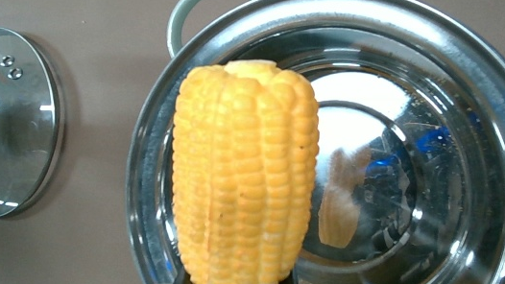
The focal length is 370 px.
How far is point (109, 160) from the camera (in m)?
0.41
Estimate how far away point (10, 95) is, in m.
0.45
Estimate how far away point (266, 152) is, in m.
0.11
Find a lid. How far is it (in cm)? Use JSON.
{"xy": [10, 128], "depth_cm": 44.4}
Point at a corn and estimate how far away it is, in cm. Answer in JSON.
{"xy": [247, 120], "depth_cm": 11.0}
